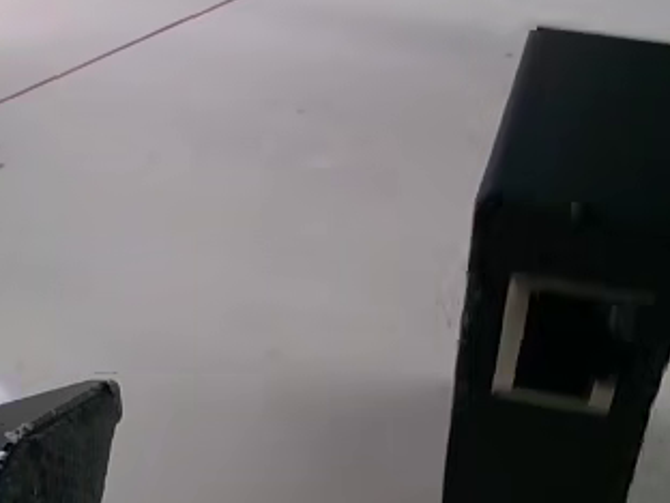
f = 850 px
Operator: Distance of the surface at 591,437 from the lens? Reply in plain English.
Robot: Estimated at 84 mm.
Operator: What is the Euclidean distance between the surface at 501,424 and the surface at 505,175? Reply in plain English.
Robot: It comes to 25 mm.
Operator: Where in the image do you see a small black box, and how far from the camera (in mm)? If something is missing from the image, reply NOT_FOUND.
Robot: 572,312, 79 mm
